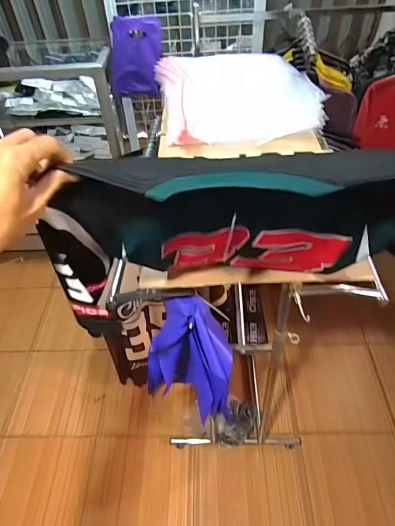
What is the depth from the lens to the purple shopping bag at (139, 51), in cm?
153.3
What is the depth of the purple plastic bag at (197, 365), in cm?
84.7
